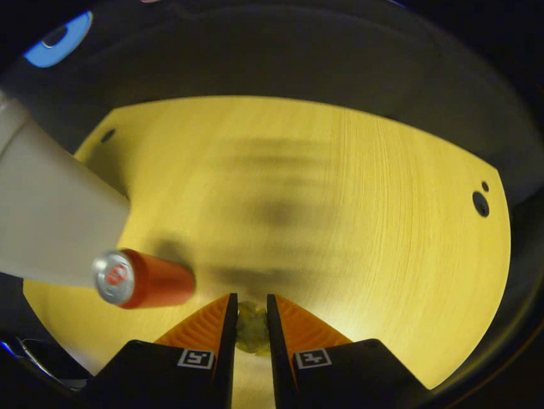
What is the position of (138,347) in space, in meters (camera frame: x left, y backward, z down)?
(0.054, -0.052, 0.069)

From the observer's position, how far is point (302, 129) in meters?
0.36

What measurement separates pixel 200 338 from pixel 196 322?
1.7cm

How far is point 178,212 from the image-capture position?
0.32 m

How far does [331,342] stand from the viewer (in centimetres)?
7.4

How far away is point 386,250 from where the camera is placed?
0.883ft

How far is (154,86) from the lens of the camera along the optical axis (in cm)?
37.8

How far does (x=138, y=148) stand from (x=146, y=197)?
15.9 cm

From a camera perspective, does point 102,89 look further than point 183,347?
Yes

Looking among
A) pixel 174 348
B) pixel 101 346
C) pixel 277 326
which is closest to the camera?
pixel 174 348

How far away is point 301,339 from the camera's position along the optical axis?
0.08m

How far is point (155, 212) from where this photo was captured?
320 mm

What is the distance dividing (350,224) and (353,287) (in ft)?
0.34

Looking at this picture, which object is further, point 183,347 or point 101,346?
point 101,346

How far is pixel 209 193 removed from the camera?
324mm

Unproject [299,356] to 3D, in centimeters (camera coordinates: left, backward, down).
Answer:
(-1.4, -5.9, 6.7)

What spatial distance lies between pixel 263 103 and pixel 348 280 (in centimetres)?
41.3

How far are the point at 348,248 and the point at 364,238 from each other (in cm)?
3.1

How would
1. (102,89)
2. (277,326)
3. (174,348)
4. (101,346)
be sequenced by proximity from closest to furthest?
(174,348) < (277,326) < (101,346) < (102,89)

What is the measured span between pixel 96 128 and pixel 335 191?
66.7 centimetres

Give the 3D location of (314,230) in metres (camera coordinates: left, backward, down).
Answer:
(-0.062, -0.287, 0.041)

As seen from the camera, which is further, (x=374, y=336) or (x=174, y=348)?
(x=374, y=336)

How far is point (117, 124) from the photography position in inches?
16.69
